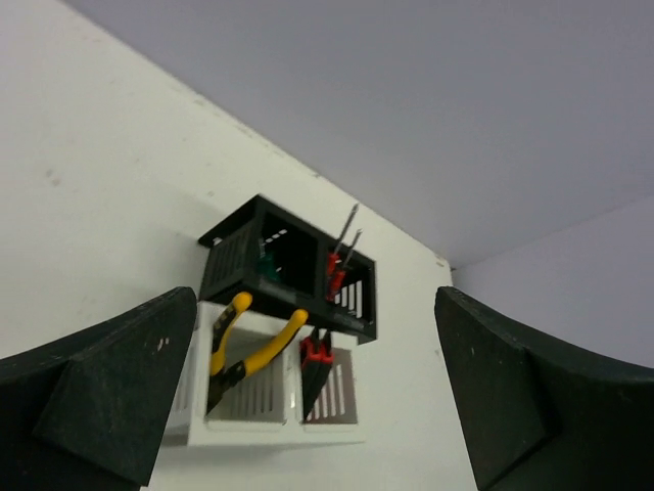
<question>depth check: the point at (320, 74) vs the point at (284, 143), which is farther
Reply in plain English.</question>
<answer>Of the point at (320, 74) and the point at (284, 143), the one with the larger depth is the point at (284, 143).</answer>
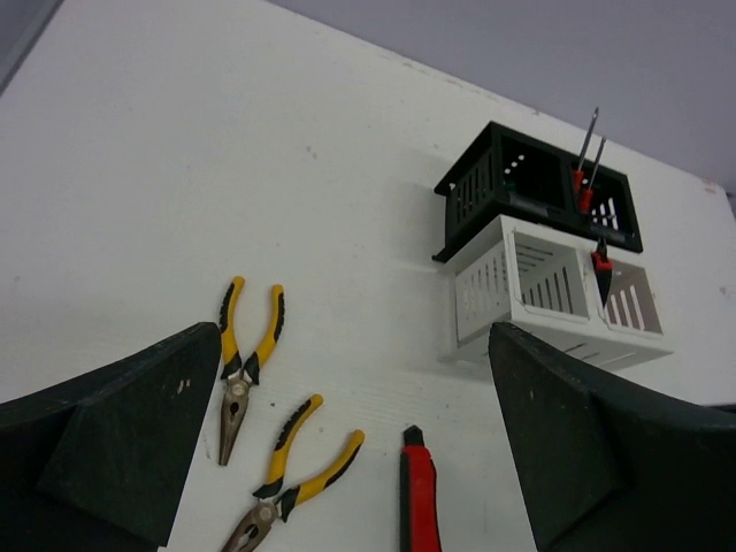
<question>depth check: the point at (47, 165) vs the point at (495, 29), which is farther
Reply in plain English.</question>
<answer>Of the point at (47, 165) and the point at (495, 29), the one with the larger depth is the point at (495, 29).</answer>
